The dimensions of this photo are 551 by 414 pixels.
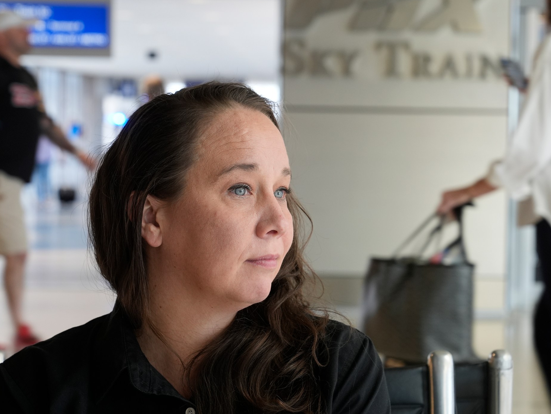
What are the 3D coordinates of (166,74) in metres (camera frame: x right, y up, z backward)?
(-3.39, 4.14, -22.71)

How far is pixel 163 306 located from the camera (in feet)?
3.89

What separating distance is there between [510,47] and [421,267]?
3.15 m

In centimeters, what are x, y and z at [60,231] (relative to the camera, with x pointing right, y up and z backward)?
(-316, -35, -1076)

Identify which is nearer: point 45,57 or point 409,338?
point 409,338

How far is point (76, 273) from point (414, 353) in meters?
4.93

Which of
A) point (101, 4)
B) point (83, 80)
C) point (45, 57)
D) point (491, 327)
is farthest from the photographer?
point (83, 80)

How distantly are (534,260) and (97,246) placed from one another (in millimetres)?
5067

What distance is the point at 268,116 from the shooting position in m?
1.25

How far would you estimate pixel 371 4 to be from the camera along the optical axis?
533cm

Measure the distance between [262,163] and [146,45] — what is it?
612 inches

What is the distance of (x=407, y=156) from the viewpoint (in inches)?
213

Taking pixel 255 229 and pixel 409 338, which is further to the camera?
pixel 409 338

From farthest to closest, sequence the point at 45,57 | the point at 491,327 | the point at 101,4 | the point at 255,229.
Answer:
the point at 45,57
the point at 101,4
the point at 491,327
the point at 255,229

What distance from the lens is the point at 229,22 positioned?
1271cm

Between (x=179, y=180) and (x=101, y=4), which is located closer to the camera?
(x=179, y=180)

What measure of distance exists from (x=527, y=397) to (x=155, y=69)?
1839 cm

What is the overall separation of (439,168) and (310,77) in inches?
46.6

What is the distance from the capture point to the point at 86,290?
6.11 metres

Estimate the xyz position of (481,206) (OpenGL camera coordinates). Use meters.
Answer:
(1.54, 0.00, -5.35)

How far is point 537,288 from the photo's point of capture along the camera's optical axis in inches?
227

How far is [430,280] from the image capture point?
9.00ft

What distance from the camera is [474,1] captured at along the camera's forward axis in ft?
17.3
